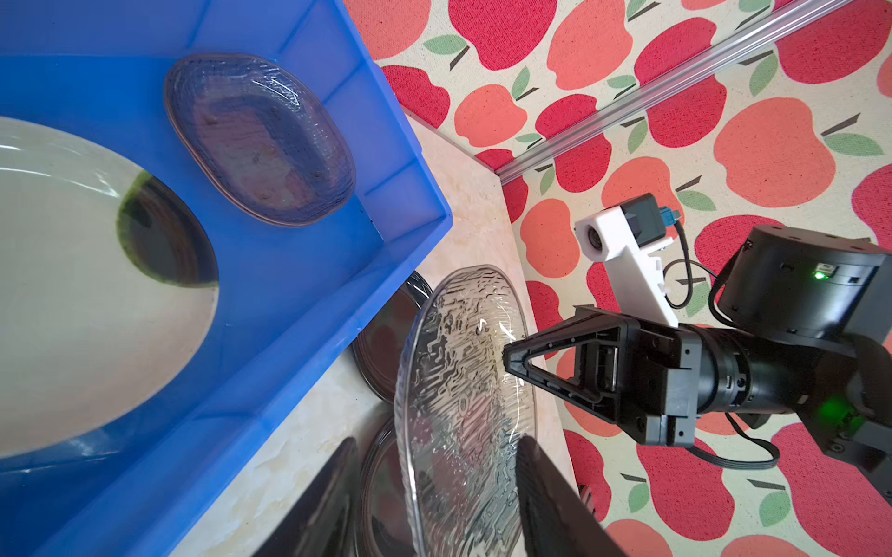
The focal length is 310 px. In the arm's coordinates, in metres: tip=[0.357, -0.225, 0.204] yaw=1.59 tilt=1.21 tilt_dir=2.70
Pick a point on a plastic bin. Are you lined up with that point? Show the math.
Plastic bin: pixel (113, 492)
Where the gripper would land, going straight down: (209, 461)
Offset right in the image ≈ -0.044 m
Offset up in the image ≈ -0.012 m
Image right, in the arm's axes = (cos(yaw), sin(yaw)) = (cos(1.59), sin(1.59)) = (-0.019, 1.000)
Image up, in the arm's axes = (-sin(yaw), cos(yaw)) = (-1.000, -0.019)
Move = offset right * image right + offset up * image up = -0.044 * (-0.019, 1.000) + (-0.012) * (-1.000, -0.019) = (0.013, -0.044) m
New position = tip + move = (0.357, -0.225) + (0.013, -0.044) = (0.370, -0.269) m
Distance to move = sqrt(0.013^2 + (-0.044)^2) = 0.046 m
Lined up (within 0.02 m)? 0.046 >= 0.02, so no
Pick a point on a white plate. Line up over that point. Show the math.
White plate: pixel (107, 316)
Where the gripper would land, going straight down: (209, 461)
Offset right in the image ≈ -0.077 m
Offset up in the image ≈ 0.066 m
Image right, in the arm's axes = (cos(yaw), sin(yaw)) = (cos(1.59), sin(1.59)) = (-0.019, 1.000)
Image up, in the arm's axes = (-sin(yaw), cos(yaw)) = (-1.000, -0.019)
Move = offset right * image right + offset up * image up = -0.077 * (-0.019, 1.000) + 0.066 * (-1.000, -0.019) = (-0.065, -0.078) m
New position = tip + move = (0.357, -0.225) + (-0.065, -0.078) = (0.292, -0.303) m
Distance to move = sqrt((-0.065)^2 + (-0.078)^2) = 0.102 m
Lined up already (within 0.02 m)? 0.102 >= 0.02, so no
